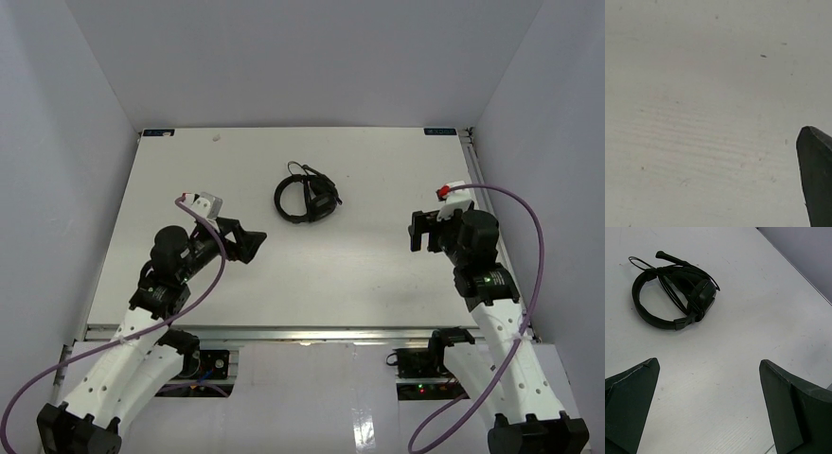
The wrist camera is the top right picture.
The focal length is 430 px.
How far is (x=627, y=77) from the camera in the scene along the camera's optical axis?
340mm

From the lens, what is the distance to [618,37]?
0.345 metres

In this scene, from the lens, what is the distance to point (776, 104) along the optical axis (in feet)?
1.141

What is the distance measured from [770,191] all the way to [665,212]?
82 millimetres

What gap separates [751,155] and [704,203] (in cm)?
5.2

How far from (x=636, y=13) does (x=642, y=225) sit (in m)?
0.170

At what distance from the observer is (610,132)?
33.0 cm

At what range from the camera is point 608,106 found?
1.094 ft

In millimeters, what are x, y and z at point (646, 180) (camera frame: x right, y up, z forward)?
(-55, -51, 326)

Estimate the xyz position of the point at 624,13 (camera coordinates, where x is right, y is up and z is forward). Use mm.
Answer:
(-79, 84, 350)

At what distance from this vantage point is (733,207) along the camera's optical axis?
32.9cm

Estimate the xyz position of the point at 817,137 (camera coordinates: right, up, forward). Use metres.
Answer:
(0.031, -0.007, 0.135)

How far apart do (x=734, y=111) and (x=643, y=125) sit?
2.89 inches

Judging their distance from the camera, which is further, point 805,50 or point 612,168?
point 805,50

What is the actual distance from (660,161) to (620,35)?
0.357 feet

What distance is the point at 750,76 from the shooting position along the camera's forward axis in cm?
35.0

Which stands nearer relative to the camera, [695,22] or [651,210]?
[651,210]

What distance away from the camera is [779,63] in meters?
0.355

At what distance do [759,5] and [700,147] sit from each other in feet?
0.437

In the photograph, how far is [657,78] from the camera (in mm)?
342

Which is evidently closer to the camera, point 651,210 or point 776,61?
point 651,210
